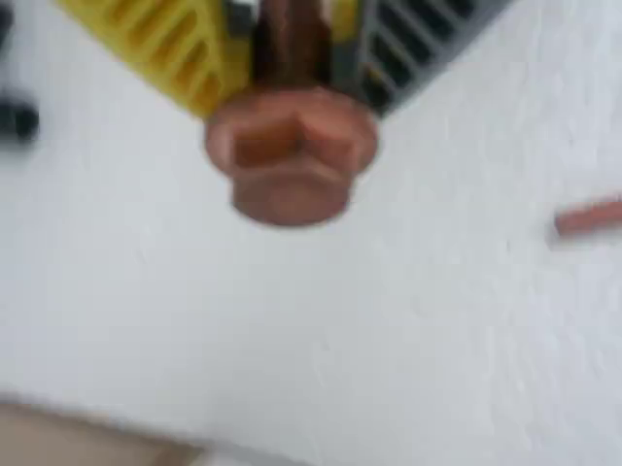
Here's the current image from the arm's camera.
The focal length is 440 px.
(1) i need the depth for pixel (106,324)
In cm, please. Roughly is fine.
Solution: The depth is 29 centimetres.
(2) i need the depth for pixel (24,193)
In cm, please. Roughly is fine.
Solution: The depth is 29 centimetres.
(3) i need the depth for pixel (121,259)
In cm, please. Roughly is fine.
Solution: The depth is 30 centimetres.
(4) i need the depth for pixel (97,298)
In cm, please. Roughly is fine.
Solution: The depth is 29 centimetres.
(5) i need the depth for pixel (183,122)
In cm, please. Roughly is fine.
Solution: The depth is 31 centimetres.
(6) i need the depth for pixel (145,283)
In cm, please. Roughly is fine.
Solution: The depth is 30 centimetres.
